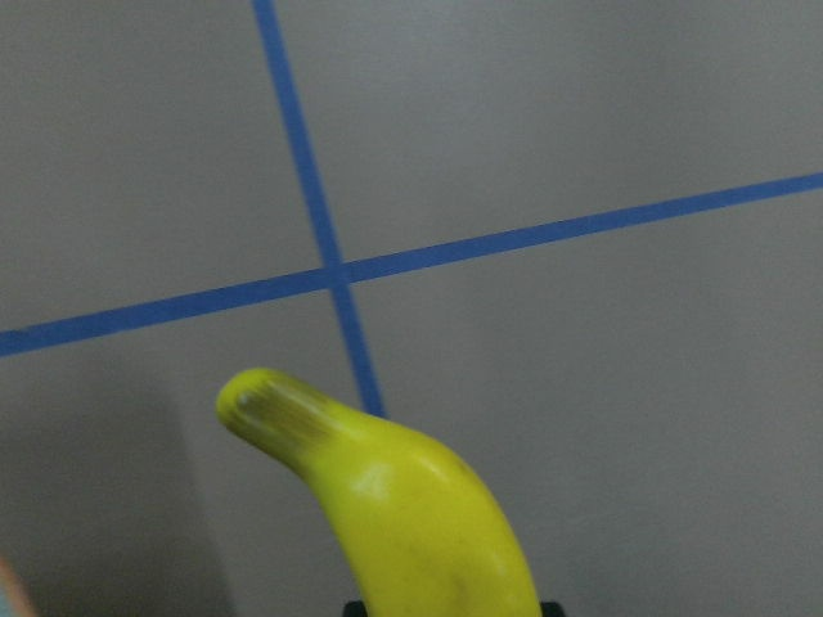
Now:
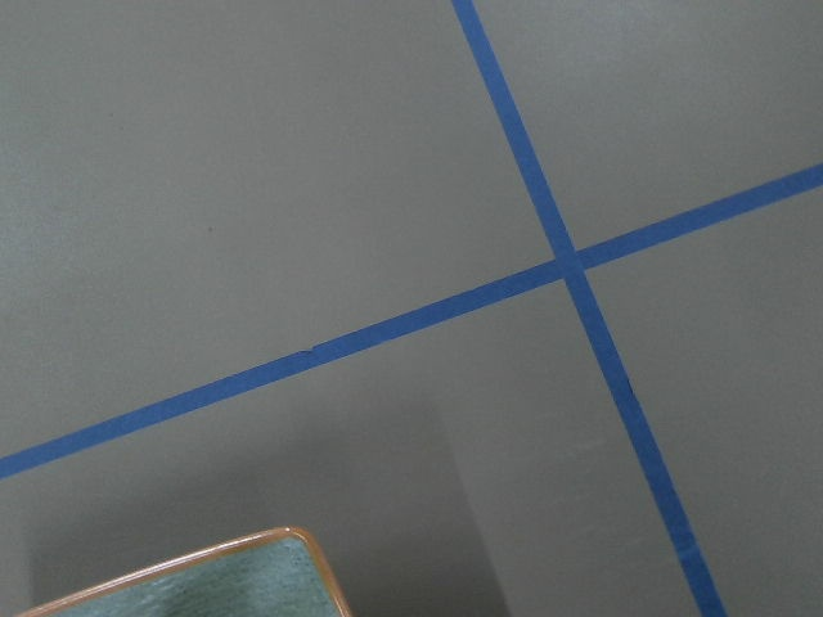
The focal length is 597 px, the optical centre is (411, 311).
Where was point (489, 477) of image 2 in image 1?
[223, 488]
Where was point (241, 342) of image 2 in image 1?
out of view
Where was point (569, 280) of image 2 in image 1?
[334, 291]
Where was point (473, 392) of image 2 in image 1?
[218, 397]
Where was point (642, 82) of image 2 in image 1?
[427, 110]
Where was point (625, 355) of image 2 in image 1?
[377, 371]
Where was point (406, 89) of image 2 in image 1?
[187, 55]
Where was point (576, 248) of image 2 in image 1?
[346, 260]
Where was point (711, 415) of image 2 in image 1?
[446, 434]
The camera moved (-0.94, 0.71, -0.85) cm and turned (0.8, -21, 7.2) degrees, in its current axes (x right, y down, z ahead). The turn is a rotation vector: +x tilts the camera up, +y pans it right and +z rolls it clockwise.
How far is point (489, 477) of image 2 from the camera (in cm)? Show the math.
In image 1: (223, 488)
Lens distortion: small
Without the rotation = (223, 488) rotated by (-0.8, 21, -7.2) degrees = (470, 498)
Shift in y = 498 - 477 = 21 px
Pixels from centre = 498 - 311 = 187 px
Depth = (focal length * move down - pixels from centre * move ahead) / shift = (597 * 0.71 - 187 * (-0.85)) / 21 = (423.87 - (-158.95)) / 21 = 582.82 / 21 = 27.8 cm
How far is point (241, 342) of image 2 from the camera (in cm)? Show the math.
In image 1: out of view, so can't triangulate
Depth by eye: about 30.1 cm
